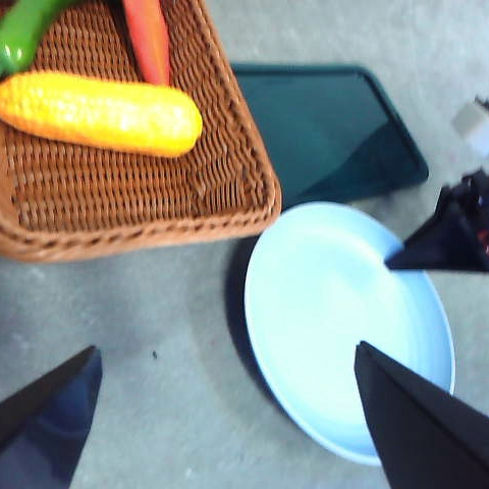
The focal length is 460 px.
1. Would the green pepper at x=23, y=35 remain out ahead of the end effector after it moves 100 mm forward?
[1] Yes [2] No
[1]
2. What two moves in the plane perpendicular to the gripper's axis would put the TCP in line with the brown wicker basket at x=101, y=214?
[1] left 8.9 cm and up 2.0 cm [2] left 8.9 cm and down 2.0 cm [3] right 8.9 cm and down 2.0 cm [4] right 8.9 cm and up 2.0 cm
[2]
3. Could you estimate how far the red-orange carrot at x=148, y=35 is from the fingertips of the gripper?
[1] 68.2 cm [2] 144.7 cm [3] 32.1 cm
[3]
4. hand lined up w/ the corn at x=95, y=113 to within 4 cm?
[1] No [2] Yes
[1]
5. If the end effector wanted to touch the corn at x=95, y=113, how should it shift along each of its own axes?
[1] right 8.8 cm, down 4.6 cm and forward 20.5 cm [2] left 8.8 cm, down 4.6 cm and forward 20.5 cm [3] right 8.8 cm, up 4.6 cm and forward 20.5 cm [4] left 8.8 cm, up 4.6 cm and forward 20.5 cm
[4]
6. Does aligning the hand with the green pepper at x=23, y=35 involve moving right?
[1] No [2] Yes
[1]
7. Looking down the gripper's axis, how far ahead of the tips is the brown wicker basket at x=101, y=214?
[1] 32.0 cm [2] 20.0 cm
[2]
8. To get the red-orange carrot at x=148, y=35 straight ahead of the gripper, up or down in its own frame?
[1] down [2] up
[2]
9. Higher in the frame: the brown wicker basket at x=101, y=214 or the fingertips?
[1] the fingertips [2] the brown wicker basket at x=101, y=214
[2]
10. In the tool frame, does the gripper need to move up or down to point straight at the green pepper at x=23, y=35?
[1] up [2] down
[1]
